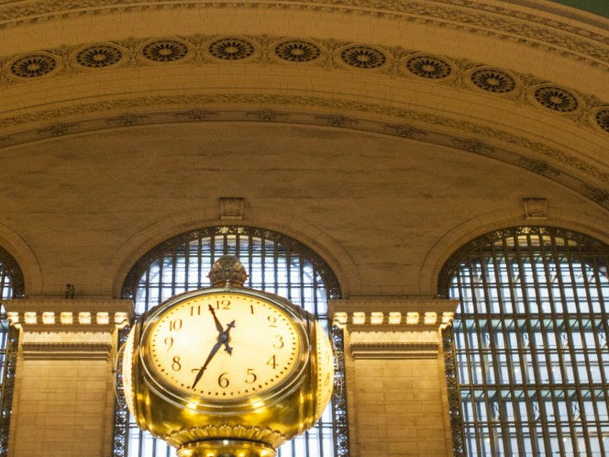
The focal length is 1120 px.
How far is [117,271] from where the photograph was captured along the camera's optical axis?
16.2 m

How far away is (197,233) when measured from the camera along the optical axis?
1689cm

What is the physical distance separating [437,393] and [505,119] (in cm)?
452

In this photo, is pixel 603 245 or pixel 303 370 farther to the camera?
pixel 603 245

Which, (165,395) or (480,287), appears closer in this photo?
(165,395)

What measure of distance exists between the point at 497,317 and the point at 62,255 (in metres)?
6.47

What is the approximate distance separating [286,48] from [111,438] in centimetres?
619

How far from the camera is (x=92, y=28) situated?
15584 millimetres

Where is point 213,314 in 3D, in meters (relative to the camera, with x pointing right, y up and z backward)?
(-0.21, -0.20, -2.56)

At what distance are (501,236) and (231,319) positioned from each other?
15204mm

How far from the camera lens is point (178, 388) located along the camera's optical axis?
2439mm

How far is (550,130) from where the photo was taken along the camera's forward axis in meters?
17.2

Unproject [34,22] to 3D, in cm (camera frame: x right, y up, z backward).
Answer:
(-372, 284, -1521)

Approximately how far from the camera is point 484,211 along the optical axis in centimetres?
1737

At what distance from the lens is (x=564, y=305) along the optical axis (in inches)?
663

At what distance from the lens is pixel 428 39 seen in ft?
52.1

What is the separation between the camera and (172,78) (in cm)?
1713

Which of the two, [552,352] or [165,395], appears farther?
[552,352]

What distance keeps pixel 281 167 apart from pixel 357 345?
3337 mm

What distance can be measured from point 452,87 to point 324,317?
4051mm

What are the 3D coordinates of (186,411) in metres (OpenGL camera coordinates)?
(-0.26, -0.40, -2.43)
